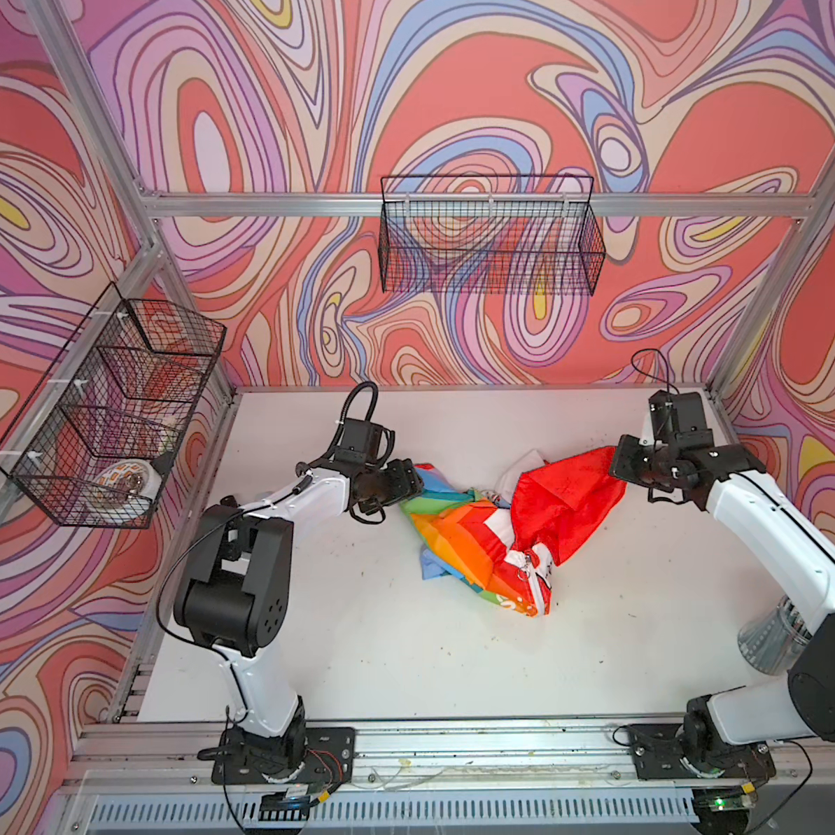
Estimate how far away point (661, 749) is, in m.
0.75
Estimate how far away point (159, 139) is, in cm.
83.8
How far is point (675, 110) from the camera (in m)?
0.82
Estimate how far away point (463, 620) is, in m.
0.88
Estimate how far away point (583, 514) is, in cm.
86.4
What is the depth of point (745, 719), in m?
0.59
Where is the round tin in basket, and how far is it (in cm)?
(128, 486), 71.7 cm
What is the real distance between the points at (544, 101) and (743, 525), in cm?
70.5
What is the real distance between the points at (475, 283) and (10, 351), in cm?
77.6
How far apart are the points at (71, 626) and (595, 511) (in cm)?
82.7
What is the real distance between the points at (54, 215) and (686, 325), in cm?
116.3
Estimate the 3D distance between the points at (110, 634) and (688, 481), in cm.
91.5
